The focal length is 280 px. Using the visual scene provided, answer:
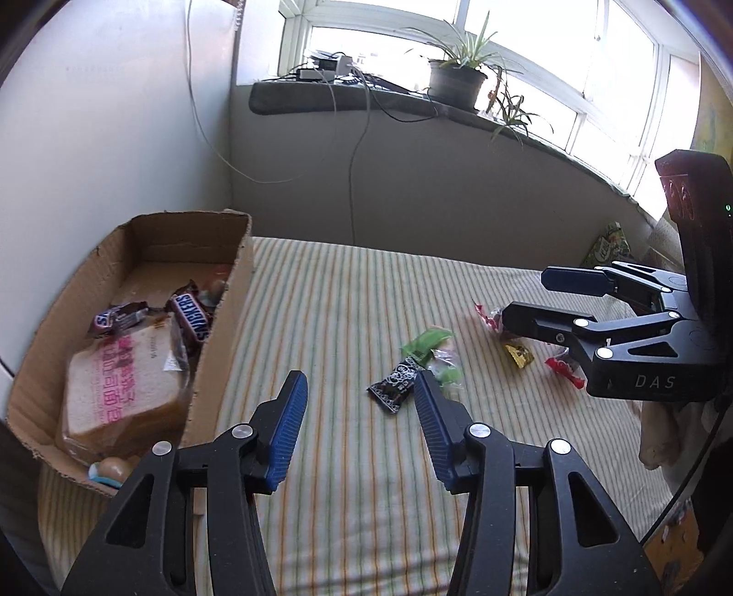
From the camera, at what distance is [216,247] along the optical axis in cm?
26.9

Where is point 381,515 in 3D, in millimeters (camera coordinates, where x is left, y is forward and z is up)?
(-13, 140, -132)

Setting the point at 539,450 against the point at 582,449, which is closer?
the point at 539,450

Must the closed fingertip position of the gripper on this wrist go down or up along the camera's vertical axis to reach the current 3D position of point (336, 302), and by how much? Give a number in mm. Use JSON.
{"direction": "up", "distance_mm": 37}

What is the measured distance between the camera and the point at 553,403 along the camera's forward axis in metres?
0.219

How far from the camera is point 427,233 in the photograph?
2.307 feet

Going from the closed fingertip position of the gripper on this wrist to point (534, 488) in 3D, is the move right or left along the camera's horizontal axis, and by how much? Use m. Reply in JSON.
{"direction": "right", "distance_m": 0.051}

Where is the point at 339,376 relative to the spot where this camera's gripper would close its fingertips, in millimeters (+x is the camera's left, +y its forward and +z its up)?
(16, 85, -21)

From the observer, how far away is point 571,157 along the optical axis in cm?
57.3

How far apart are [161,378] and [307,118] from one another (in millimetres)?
567

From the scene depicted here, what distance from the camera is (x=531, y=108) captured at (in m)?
1.038

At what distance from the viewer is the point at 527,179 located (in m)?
0.599

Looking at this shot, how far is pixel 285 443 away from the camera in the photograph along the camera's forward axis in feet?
0.262

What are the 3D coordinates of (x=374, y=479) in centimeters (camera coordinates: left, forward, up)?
(-0.9, 15.9, -11.4)

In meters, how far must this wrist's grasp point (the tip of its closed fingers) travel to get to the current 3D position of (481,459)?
0.075

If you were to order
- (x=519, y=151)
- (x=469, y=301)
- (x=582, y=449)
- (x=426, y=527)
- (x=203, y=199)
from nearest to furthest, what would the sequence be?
(x=426, y=527) < (x=582, y=449) < (x=469, y=301) < (x=203, y=199) < (x=519, y=151)

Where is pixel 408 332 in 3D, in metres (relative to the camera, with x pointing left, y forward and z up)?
(-0.044, 0.258, -0.026)

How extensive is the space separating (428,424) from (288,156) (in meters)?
0.622

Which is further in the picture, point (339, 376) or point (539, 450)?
point (339, 376)

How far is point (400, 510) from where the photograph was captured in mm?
144

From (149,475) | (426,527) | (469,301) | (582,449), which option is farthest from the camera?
(469,301)

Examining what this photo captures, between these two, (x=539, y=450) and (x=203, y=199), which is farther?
(x=203, y=199)

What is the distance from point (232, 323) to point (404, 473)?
169 millimetres

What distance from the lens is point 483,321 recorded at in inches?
11.22

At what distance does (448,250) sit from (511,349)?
0.543 metres

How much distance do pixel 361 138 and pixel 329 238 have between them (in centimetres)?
26.6

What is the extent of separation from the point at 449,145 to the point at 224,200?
533mm
